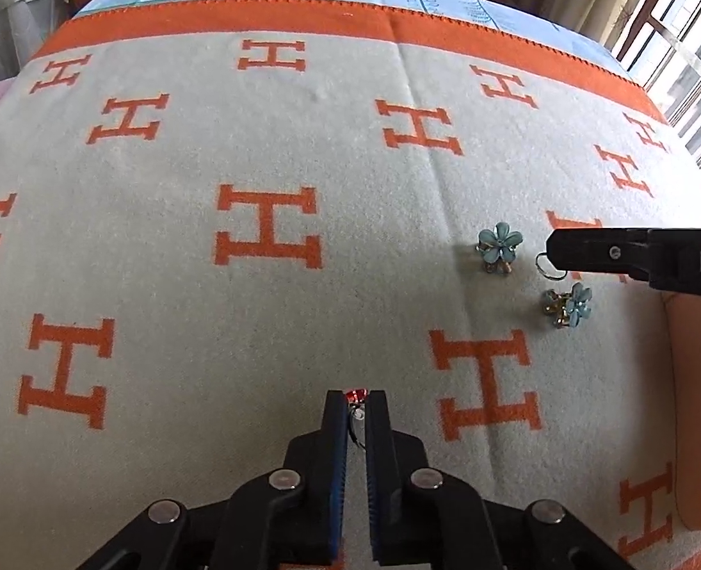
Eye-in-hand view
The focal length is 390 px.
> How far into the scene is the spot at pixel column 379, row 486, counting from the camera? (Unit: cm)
7.7 cm
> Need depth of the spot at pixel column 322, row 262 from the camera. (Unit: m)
0.167 m
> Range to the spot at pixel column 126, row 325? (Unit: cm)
14.1 cm
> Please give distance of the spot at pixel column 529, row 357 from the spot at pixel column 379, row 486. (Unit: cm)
11.1 cm
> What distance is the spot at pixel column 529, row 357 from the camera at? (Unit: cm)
15.9 cm
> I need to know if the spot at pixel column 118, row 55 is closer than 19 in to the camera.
yes
